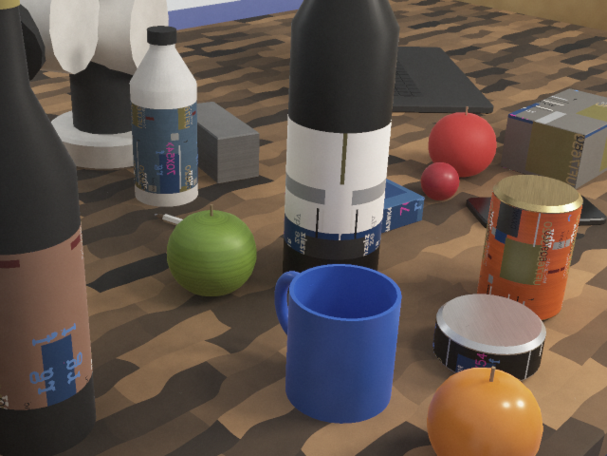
In this image, the depth of the bottle at (x=164, y=123) is roughly 871 mm.
The box at (x=559, y=138) and the can at (x=488, y=335) are 427 mm apart.
From the viewpoint of this photo, the can at (x=488, y=335) is 645 mm away.
